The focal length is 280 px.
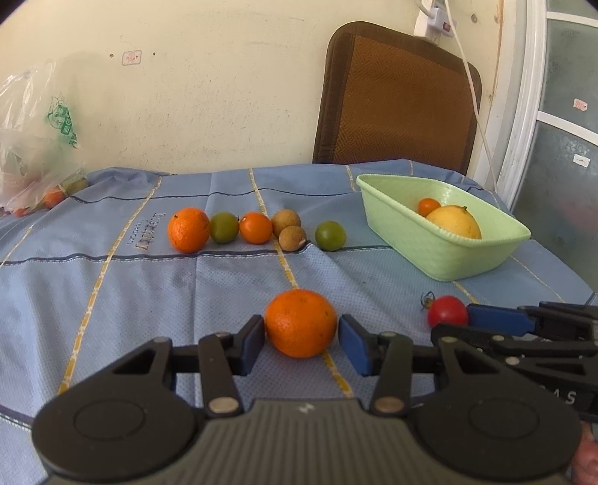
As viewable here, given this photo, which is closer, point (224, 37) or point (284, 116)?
point (224, 37)

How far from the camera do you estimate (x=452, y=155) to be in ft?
1.766

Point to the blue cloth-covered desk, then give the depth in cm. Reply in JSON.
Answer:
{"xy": [112, 299], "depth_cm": 16.7}

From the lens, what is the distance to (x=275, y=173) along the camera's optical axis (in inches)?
17.67

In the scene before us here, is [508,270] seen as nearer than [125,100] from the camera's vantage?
Yes

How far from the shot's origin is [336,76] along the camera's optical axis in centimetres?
39.6

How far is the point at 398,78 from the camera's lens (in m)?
0.416

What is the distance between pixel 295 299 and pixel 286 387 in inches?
1.88

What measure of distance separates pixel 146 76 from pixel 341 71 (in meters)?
0.313

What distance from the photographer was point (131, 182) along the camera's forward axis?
392mm

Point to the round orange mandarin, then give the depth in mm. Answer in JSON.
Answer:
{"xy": [300, 323], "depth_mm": 134}

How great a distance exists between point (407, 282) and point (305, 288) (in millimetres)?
90

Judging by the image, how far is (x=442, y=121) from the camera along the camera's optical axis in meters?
0.485

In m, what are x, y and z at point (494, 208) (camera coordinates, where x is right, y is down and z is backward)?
(0.252, -0.047, -0.296)

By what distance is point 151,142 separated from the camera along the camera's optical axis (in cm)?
39.9

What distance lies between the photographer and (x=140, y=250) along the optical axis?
22.3 centimetres

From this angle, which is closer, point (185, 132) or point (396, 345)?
point (396, 345)

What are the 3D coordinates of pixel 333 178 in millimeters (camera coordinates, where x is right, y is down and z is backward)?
(54, -103, -440)

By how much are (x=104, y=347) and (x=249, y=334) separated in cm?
10.1
